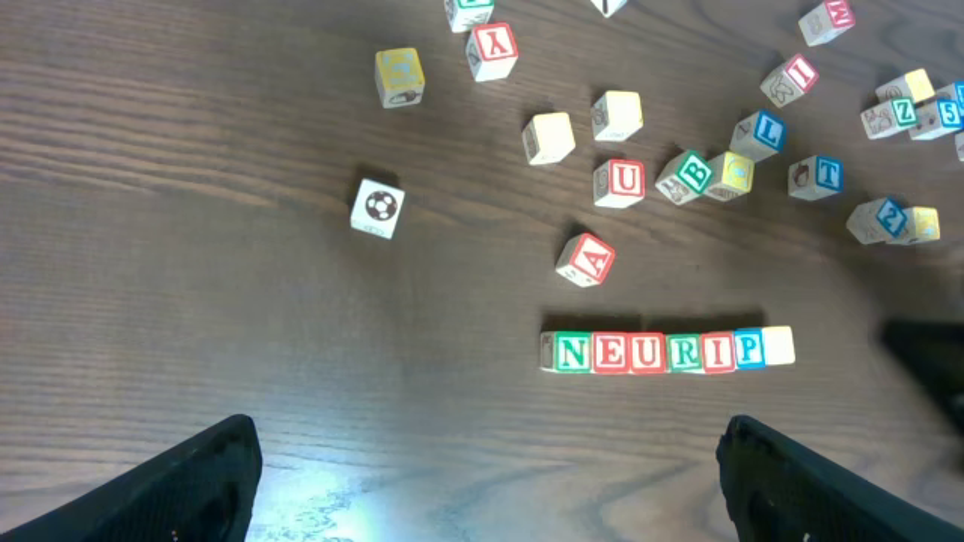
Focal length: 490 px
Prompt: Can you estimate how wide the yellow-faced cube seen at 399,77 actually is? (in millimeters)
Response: About 34 millimeters.

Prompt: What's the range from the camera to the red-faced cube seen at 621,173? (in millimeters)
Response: About 389 millimeters.

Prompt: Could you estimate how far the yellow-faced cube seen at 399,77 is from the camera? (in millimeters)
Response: About 355 millimeters.

